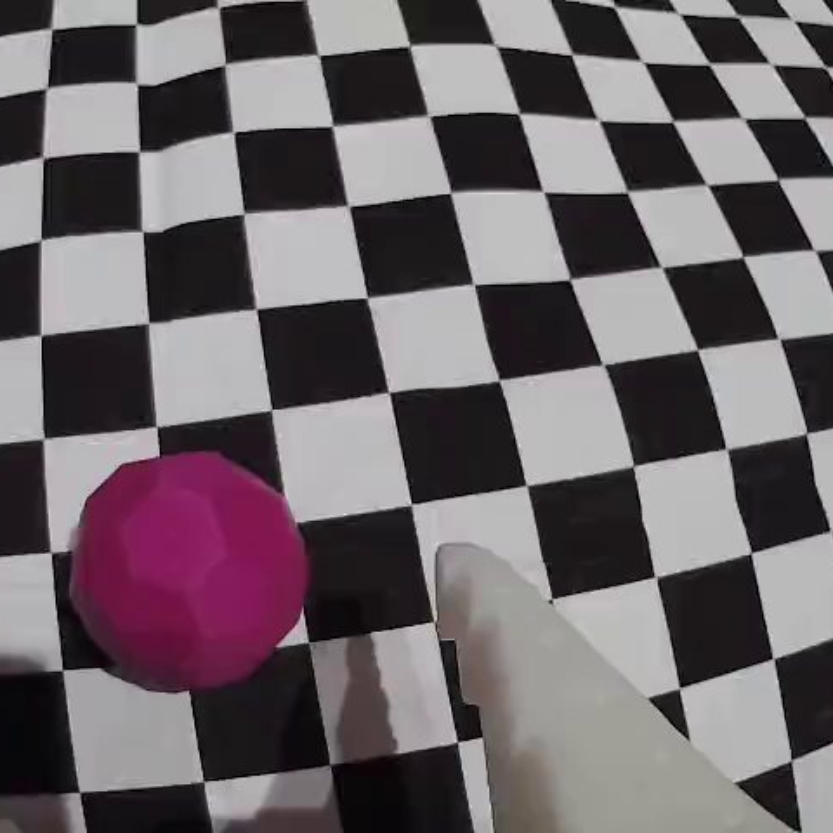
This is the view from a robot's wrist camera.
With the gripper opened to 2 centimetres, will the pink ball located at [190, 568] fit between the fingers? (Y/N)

N

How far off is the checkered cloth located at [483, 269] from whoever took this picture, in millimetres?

175

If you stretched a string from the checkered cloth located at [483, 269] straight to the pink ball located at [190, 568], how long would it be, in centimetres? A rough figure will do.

9

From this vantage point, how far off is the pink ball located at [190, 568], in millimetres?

116

